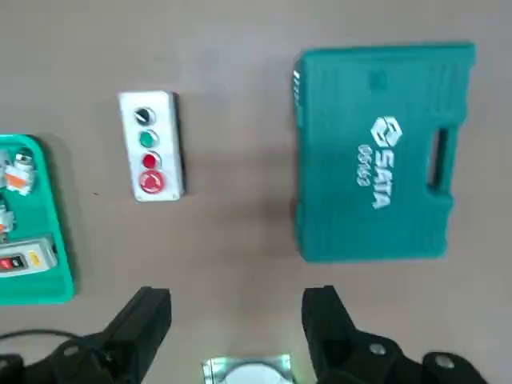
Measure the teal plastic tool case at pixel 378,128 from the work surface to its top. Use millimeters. I'd say 73 mm.
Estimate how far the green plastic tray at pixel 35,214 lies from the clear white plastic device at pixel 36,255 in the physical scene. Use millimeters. I get 80 mm.
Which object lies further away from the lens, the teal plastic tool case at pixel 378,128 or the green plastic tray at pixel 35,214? The green plastic tray is deeper.
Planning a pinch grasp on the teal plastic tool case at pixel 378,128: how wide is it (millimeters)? About 259 mm across.
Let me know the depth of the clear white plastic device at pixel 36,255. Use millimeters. Maybe 559 mm.
